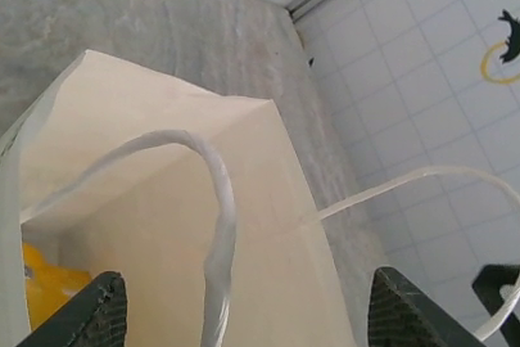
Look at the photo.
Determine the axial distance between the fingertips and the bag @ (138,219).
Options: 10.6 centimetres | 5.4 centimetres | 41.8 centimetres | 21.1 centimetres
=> 21.1 centimetres
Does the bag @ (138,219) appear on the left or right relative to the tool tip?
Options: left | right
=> left
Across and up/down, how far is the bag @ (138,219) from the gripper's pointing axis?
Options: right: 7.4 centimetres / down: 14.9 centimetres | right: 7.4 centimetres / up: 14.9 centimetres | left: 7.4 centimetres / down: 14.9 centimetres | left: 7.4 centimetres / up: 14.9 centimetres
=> left: 7.4 centimetres / down: 14.9 centimetres
